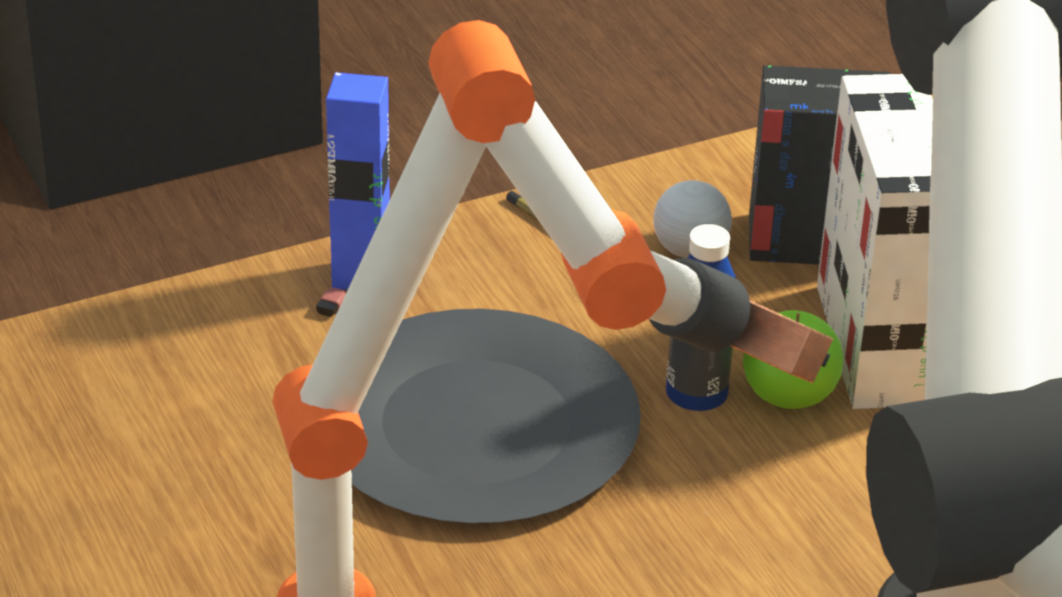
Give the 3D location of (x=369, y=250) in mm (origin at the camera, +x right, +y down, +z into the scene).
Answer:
(-103, -30, 1618)

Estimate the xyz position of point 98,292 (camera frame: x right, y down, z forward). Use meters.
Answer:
(-0.594, -0.009, 3.484)

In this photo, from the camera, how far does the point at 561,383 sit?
6.646 feet

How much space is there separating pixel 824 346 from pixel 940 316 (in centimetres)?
27.0

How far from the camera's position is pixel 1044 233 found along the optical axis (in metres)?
1.43

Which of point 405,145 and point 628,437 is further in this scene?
point 405,145

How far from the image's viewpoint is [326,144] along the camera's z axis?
12.387 ft

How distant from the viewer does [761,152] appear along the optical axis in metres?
2.10

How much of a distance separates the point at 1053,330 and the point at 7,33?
2.45m

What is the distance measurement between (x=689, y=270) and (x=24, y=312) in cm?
196.2

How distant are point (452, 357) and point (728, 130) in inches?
72.53

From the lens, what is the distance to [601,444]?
6.432ft

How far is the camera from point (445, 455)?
1.96 metres

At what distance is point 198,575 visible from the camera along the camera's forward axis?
1854 millimetres

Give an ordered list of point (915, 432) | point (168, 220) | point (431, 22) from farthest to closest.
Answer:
1. point (431, 22)
2. point (168, 220)
3. point (915, 432)

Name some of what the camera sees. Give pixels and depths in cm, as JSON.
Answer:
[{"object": "ball", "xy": [689, 214], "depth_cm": 212.5}, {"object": "box", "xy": [356, 168], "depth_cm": 204.5}]

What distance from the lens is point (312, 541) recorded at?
1.74 metres

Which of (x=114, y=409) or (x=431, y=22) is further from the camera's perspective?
(x=431, y=22)
